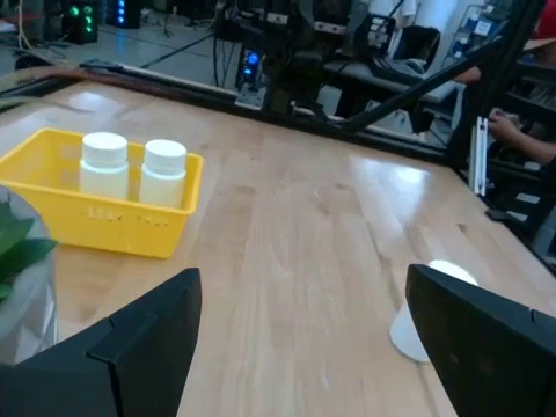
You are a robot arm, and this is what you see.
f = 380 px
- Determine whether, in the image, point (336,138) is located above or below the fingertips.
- In the image, point (336,138) is above the fingertips.
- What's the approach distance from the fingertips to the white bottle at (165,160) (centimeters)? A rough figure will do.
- The gripper's remaining advance to be level with the white bottle at (165,160) is 22 centimeters.
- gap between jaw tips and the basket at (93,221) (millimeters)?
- The distance from the fingertips to the basket at (93,221) is 220 millimeters.
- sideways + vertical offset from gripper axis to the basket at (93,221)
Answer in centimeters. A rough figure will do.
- The alignment correction needed for the basket at (93,221) in the tool frame is 14 centimeters to the left and 5 centimeters down.
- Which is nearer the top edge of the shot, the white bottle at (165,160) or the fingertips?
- The white bottle at (165,160) is nearer the top of the shot than the fingertips.
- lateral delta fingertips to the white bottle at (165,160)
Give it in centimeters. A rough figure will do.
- Taken left-right from the claw, the white bottle at (165,160) is located 10 centimeters to the left.
